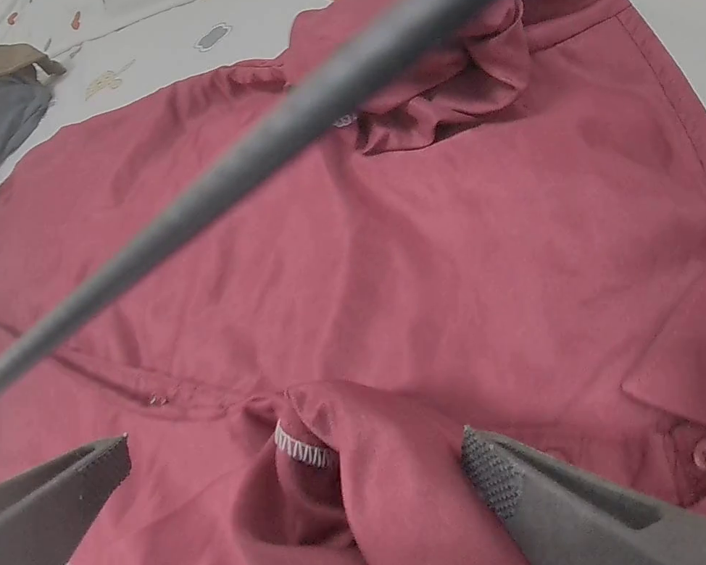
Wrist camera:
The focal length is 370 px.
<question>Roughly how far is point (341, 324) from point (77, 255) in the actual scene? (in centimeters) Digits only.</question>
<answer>22.1</answer>
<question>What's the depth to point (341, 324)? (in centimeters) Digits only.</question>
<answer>17.2</answer>
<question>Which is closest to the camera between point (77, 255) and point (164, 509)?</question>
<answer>point (164, 509)</answer>
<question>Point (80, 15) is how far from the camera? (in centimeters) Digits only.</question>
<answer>54.7</answer>
